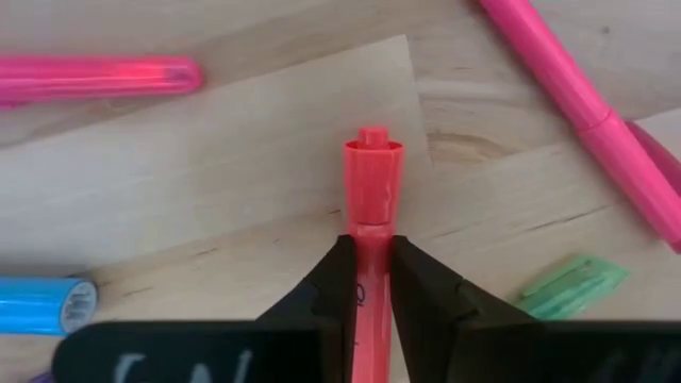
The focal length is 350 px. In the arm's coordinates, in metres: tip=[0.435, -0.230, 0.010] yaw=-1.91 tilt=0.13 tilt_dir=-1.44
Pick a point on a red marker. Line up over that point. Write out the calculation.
Red marker: pixel (371, 192)
Spot straight below the gripper: (375, 254)
Gap right in the image ≈ -0.003 m
Gap up in the image ≈ 0.023 m
Image right, in the arm's axes = (cos(yaw), sin(yaw)) = (cos(-1.91), sin(-1.91)) = (-0.333, -0.943)
Image up, in the arm's axes = (-sin(yaw), cos(yaw)) = (0.943, -0.333)
Move = gap right × image right + gap up × image up = -0.003 × (-0.333, -0.943) + 0.023 × (0.943, -0.333) = (0.023, -0.005) m
Target = tip + move = (0.435, -0.230) + (0.023, -0.005) = (0.458, -0.235) m
Length of the move = √(0.023² + (-0.005)²) = 0.024 m
Lined up before the move (within 0.02 m)? 0.024 ≥ 0.02, so no
